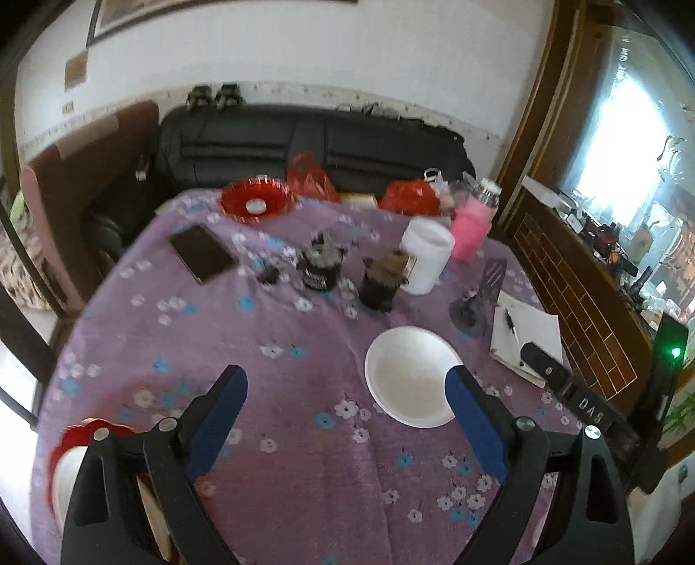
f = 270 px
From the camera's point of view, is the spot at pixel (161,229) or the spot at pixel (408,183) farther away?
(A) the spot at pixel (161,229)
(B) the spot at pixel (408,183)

(B)

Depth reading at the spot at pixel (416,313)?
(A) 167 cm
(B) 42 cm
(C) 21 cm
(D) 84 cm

(B)

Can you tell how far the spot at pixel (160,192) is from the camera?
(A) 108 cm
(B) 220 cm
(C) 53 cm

(A)

